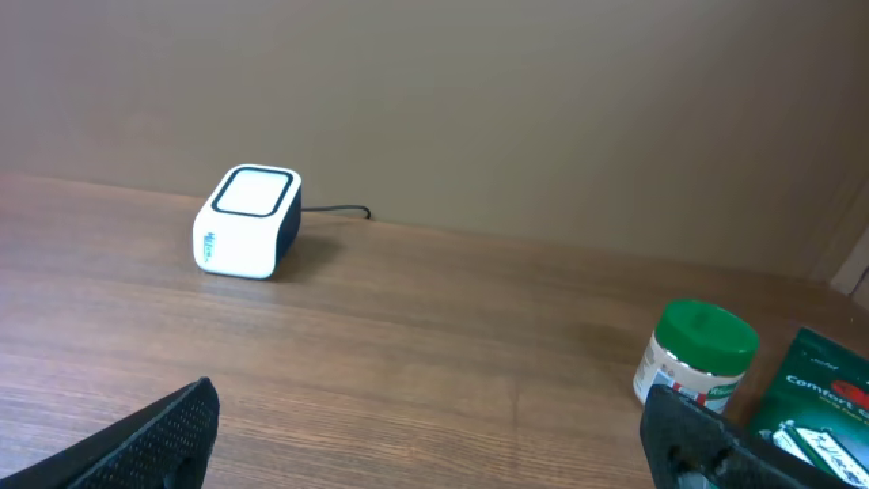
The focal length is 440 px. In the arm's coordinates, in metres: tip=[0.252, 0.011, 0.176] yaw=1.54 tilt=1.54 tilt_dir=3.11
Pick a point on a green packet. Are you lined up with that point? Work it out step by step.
Green packet: at (792, 421)
Spot straight below the gripper: below the picture
Offset right in the picture ≈ 0.292 m
Offset up in the picture ≈ 0.167 m
Picture right, in the arm's axes = (cos(yaw), sin(yaw)) = (cos(1.54), sin(1.54)) = (0.031, 1.000)
Picture up, in the arm's axes = (-sin(yaw), cos(yaw)) = (-1.000, 0.031)
Move = offset right × picture right + offset up × picture up = 0.292 × (0.031, 1.000) + 0.167 × (-1.000, 0.031) = (-0.158, 0.297) m
Target = tip + move = (0.252, 0.011) + (-0.158, 0.297) = (0.094, 0.308) m
Length of the move = √((-0.158)² + 0.297²) = 0.336 m
Lined up (within 0.02 m)? 0.336 ≥ 0.02, so no
